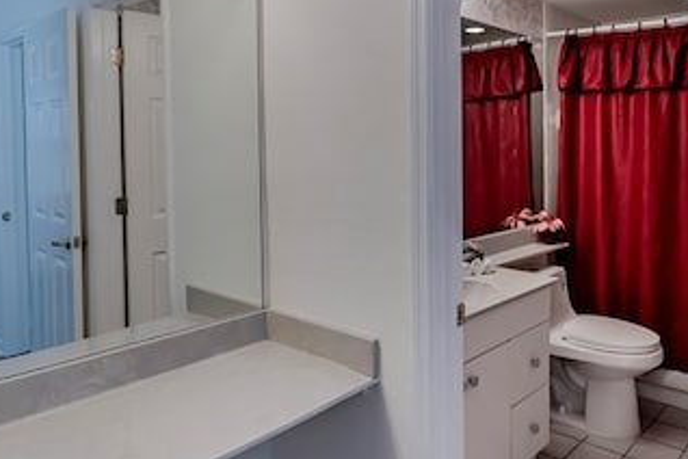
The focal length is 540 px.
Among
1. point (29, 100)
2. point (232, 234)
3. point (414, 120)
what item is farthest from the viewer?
point (232, 234)

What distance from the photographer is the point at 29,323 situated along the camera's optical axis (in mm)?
1588

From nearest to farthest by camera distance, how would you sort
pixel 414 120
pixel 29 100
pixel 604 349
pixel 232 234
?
pixel 414 120, pixel 29 100, pixel 232 234, pixel 604 349

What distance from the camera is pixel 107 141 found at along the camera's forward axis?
173 cm

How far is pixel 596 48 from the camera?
264 cm

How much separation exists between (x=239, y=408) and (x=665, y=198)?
2.26 metres

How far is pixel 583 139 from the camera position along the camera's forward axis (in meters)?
2.77

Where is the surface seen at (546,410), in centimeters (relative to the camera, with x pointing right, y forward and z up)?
(86, 224, -74)

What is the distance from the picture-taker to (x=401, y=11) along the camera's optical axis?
1.30 metres

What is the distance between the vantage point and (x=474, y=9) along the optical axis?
2430 millimetres

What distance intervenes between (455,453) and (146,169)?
122cm

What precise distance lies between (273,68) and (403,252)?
74 cm

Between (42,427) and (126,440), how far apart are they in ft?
0.76

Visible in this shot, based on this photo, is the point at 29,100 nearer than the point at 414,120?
No

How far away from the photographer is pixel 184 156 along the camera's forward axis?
1.81 metres

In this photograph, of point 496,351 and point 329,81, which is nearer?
point 329,81

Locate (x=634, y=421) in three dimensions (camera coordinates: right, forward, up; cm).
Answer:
(139, 247, -90)

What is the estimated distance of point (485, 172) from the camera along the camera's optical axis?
269 cm

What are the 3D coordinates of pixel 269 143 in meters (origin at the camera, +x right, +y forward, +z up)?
(-0.21, 1.77, 0.28)

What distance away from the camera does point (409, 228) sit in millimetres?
1366

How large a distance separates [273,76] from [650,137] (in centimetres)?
196

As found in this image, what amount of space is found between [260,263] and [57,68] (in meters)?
0.78

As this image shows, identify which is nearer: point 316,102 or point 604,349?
point 316,102
